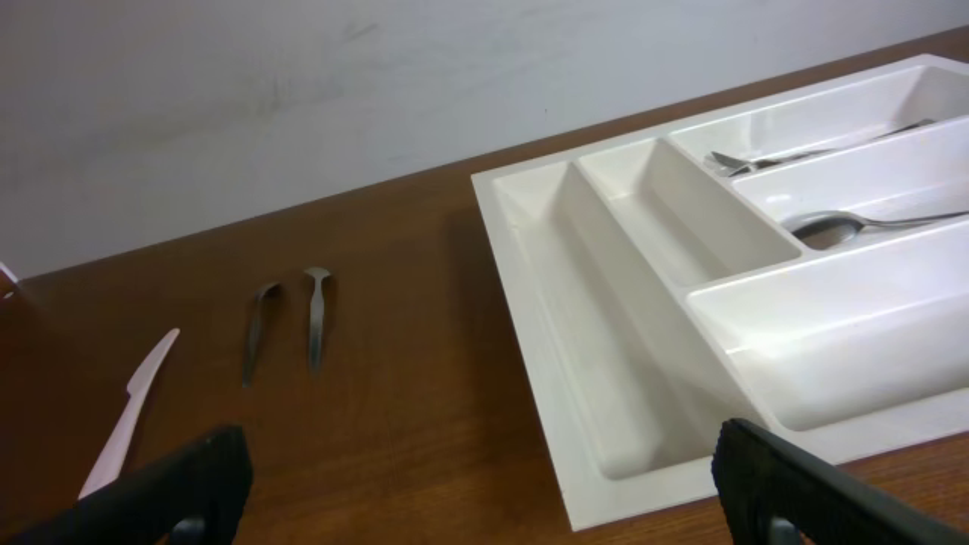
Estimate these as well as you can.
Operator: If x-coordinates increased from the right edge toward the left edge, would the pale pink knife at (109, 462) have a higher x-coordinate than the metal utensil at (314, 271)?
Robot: yes
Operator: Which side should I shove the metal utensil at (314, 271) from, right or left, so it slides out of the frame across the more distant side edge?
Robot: left
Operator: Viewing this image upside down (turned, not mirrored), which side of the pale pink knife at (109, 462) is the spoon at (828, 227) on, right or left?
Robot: left
